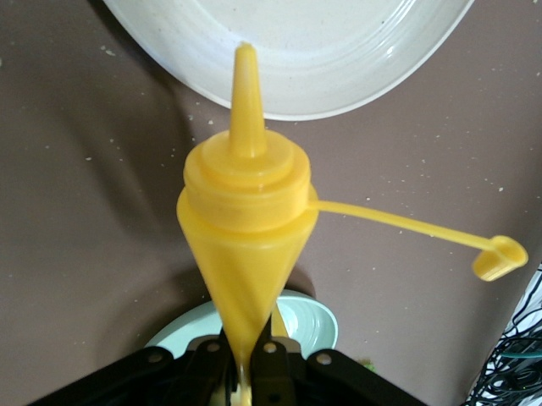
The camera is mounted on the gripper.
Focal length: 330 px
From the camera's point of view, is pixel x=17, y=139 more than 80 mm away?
yep
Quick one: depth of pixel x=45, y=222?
Looks like 179 mm.
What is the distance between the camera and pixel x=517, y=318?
Approximately 620 mm.
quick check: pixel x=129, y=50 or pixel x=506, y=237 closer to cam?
Pixel x=129, y=50 is closer to the camera.
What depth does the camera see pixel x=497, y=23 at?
That's 226 mm.
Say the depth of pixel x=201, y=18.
It's 151 mm away.
